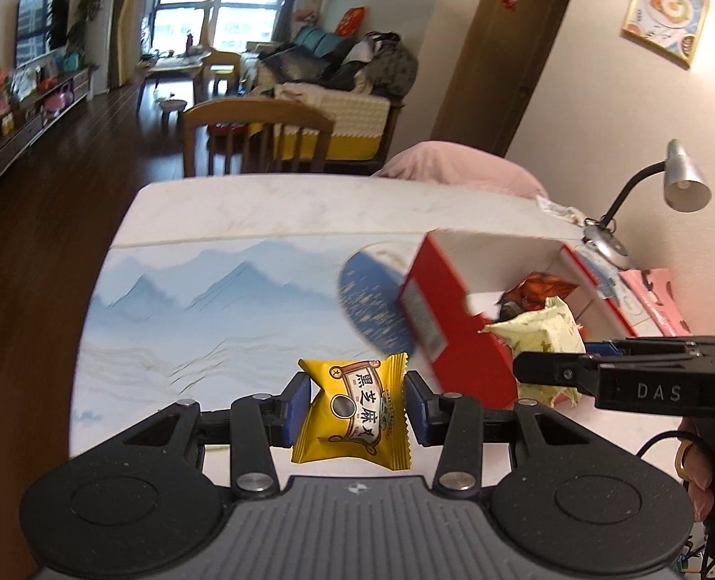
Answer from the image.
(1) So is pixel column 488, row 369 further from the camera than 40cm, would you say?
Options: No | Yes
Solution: No
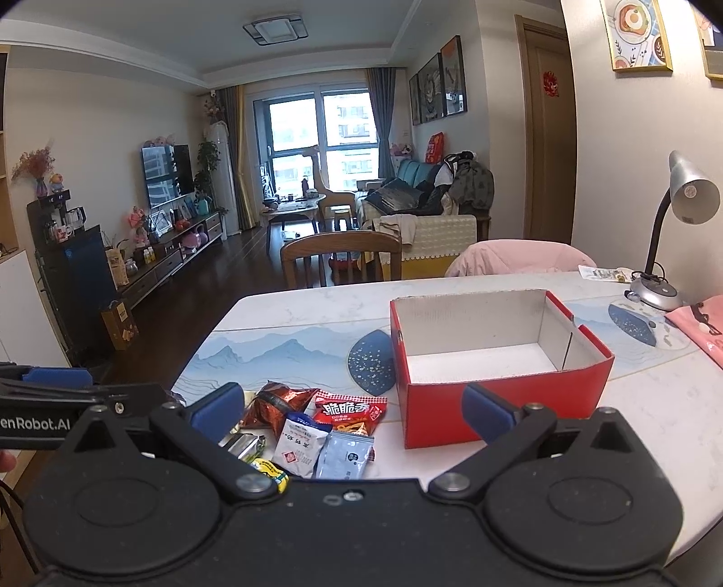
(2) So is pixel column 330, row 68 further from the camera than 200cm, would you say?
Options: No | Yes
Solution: Yes
